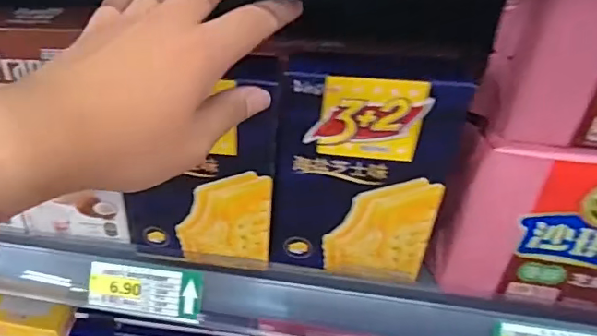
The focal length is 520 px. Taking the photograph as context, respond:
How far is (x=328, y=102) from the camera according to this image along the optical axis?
12.83 inches

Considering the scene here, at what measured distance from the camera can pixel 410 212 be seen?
366 millimetres

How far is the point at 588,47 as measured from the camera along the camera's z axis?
313mm

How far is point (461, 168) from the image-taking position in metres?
0.373

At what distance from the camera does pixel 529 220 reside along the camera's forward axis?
1.173 ft

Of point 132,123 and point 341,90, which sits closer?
point 132,123

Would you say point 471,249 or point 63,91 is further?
point 471,249

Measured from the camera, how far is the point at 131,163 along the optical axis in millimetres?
221

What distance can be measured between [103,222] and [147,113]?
20.8 centimetres

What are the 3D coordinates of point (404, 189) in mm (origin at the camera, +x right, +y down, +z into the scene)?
(66, 15, 356)

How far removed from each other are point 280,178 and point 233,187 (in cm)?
3.3

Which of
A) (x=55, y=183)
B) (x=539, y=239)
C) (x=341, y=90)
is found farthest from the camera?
(x=539, y=239)

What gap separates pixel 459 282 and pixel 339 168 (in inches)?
5.15

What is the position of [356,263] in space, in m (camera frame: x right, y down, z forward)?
(0.040, 0.071, 0.392)

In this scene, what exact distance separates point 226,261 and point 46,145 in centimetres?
22.5

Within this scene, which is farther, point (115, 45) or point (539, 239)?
point (539, 239)

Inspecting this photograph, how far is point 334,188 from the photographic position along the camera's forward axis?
35.9cm

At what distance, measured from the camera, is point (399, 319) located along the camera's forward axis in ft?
1.360

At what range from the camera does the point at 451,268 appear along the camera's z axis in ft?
1.301

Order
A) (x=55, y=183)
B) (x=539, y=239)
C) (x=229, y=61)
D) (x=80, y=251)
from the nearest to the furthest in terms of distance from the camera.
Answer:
(x=55, y=183)
(x=229, y=61)
(x=539, y=239)
(x=80, y=251)

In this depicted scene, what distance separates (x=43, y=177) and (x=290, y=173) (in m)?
0.188

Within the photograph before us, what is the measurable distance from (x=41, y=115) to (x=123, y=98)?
36 mm

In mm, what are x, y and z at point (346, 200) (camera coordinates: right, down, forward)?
(30, 23, 364)
